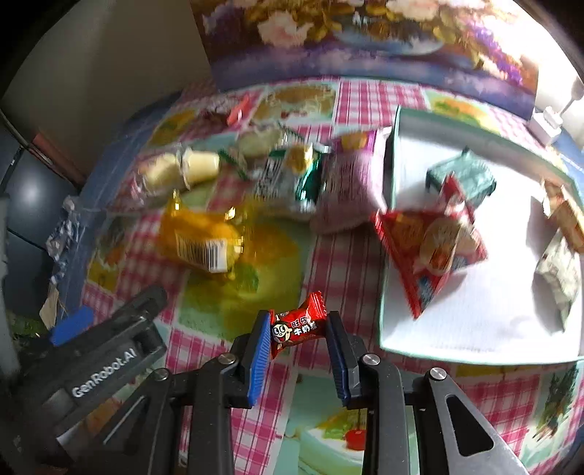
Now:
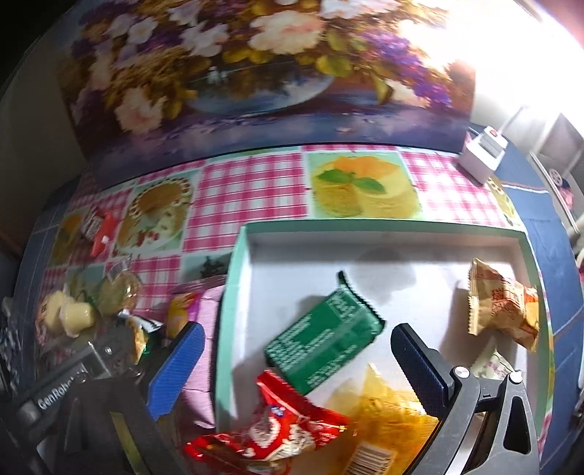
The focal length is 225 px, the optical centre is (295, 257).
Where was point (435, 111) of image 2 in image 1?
[511, 84]
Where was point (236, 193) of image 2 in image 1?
[375, 99]
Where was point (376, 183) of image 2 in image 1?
[474, 119]
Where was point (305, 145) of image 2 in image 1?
[421, 84]
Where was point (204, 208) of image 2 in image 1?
[349, 102]
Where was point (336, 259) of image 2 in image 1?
[454, 148]
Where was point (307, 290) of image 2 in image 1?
[440, 159]
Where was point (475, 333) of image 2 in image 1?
[548, 215]
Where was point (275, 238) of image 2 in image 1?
[417, 123]
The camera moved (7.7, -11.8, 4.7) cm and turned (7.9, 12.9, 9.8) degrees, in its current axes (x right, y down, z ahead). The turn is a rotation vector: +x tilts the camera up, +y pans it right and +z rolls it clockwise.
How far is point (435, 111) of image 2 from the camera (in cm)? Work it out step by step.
Same point in image 1: (511, 84)
Lens distortion: too large to triangulate
Estimated depth ≈ 19.5 cm
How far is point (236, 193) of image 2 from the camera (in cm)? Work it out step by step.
Same point in image 1: (375, 99)
Lens distortion: too large to triangulate
Estimated depth ≈ 22.3 cm
